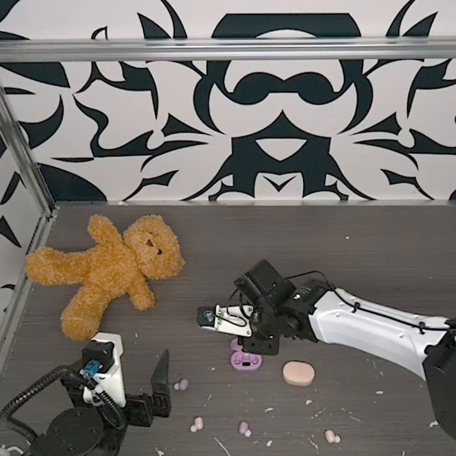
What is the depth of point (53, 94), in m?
1.042
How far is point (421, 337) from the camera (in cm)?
55.3
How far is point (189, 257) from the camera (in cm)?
111.8
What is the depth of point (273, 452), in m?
0.862
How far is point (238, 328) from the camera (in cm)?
80.4
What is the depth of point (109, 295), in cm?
101.2
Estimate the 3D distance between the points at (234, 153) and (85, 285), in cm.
46.1
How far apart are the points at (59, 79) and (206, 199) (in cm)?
44.2
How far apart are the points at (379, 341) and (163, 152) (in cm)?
77.2
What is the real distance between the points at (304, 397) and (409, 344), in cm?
41.5
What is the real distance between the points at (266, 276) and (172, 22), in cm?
54.0
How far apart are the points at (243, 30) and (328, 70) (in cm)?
19.1
